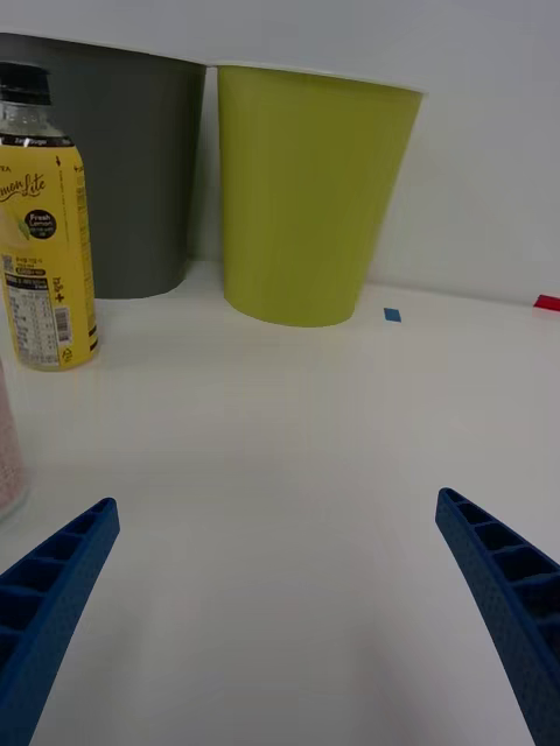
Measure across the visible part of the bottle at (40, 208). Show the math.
Real span: about 20.6 cm
Opposite edges: (29, 65), (54, 370)
Apparent span = sqrt((54 - 29)^2 + (370 - 65)^2) = 306 px
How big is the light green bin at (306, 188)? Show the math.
Real span: about 22.5 cm
Opposite edges: (282, 323), (321, 76)
Apparent span = sqrt((321 - 282)^2 + (323 - 76)^2) = 250 px
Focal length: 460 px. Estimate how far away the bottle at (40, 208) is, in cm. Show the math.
Distance = focal length * real span / apparent span = 460 * 20.6 / 306 = 31.0 cm
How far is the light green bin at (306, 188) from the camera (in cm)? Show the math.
Distance = focal length * real span / apparent span = 460 * 22.5 / 250 = 41.4 cm
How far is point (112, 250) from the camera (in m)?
0.47
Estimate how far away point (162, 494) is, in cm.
27.2
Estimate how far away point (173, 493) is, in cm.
27.4
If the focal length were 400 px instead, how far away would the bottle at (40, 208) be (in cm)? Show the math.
Distance = focal length * real span / apparent span = 400 * 20.6 / 306 = 26.9 cm
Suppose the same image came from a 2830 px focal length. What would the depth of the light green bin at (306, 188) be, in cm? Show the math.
Distance = focal length * real span / apparent span = 2830 * 22.5 / 250 = 254.7 cm
